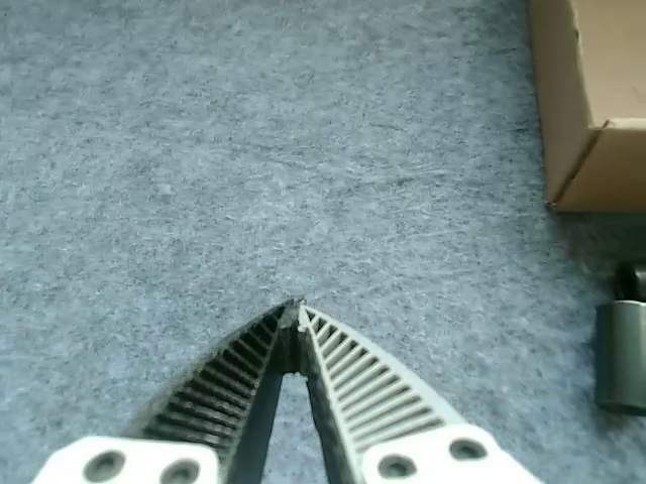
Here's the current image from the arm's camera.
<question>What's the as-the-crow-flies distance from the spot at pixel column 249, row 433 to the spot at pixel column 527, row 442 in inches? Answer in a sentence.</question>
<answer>The spot at pixel column 249, row 433 and the spot at pixel column 527, row 442 sit about 4.2 inches from each other.</answer>
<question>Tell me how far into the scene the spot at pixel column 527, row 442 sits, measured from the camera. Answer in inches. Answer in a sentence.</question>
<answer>The distance between the lens and the spot at pixel column 527, row 442 is 6.0 inches.</answer>
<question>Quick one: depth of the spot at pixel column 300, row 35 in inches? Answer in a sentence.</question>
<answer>The depth at the spot at pixel column 300, row 35 is 10.0 inches.</answer>
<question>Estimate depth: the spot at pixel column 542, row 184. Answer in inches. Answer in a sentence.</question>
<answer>The distance from the camera to the spot at pixel column 542, row 184 is 7.5 inches.</answer>
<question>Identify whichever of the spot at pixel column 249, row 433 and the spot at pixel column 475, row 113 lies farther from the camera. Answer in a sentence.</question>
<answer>Of the two, the spot at pixel column 249, row 433 and the spot at pixel column 475, row 113, the farther is the spot at pixel column 475, row 113.</answer>
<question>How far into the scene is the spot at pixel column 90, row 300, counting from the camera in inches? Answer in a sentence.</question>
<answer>The range from the camera to the spot at pixel column 90, row 300 is 8.2 inches.</answer>
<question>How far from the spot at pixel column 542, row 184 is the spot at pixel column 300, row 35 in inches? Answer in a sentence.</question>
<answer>Taking depth into account, the spot at pixel column 300, row 35 and the spot at pixel column 542, row 184 are 6.0 inches apart.</answer>
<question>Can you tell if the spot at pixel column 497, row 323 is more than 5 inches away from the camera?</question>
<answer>Yes</answer>
